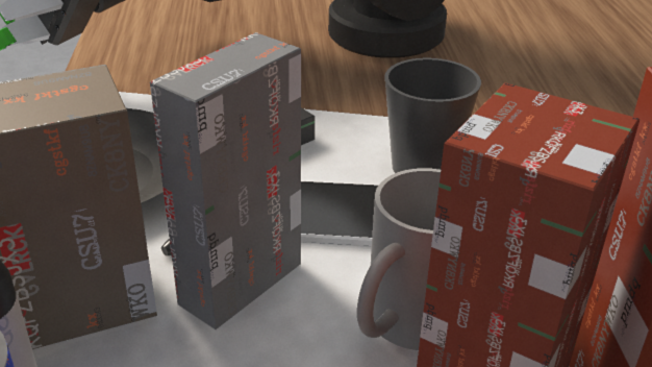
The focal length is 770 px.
Q1. When you look at this picture and think about how far things are from the camera, which would you say is nearer, pixel 374,284 or the box at 515,263?
A1. The box at 515,263.

Q2. Can you tell me which is farther away, pixel 348,214 or pixel 91,262?
A2. Pixel 348,214.

Q3. Give the depth of pixel 64,13 relative to the camera.
A3. 70.6 cm.

Q4. Pixel 441,130 is how far from the camera?
A4. 62.7 cm.

Q5. Which sits closer to the camera, pixel 442,47 or pixel 318,218, in this frame?
A5. Pixel 318,218.

